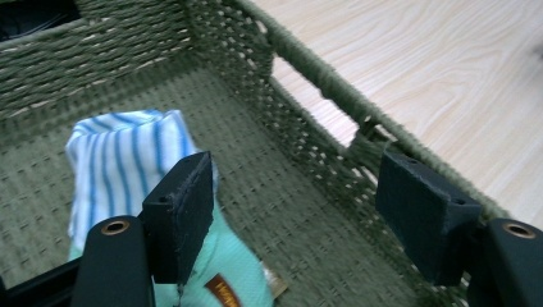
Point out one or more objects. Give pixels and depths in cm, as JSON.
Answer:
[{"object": "mint-green cloth", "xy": [231, 269], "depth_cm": 17.3}, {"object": "blue-and-white striped cloth", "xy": [121, 159], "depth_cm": 15.9}]

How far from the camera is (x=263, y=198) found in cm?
23.3

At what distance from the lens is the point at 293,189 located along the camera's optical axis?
23.9 cm

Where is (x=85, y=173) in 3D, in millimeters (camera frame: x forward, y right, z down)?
(178, -119, 13)

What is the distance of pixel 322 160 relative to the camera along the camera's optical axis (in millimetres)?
214

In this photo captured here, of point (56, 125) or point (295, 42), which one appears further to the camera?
point (56, 125)

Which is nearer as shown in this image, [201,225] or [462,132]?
[201,225]

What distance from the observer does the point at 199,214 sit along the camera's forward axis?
0.279 feet

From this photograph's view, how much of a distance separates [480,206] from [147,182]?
0.151 metres

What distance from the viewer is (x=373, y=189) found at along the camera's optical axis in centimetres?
17.8

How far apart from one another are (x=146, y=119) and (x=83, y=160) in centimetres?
4.8

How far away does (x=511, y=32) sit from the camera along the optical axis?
390 millimetres

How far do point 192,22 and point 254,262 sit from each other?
0.235 m

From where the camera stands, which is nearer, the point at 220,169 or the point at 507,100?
the point at 220,169

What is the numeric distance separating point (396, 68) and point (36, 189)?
0.386 m

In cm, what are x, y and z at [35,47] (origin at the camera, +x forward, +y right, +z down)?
(23.4, -19.9, -8.9)

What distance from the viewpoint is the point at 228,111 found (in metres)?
0.278

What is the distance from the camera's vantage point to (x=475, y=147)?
0.278 metres
